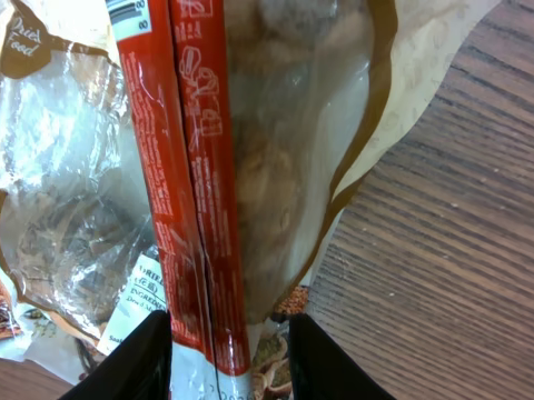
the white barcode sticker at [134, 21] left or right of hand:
left
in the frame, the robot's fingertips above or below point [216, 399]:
above
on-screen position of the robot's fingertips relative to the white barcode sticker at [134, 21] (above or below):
below
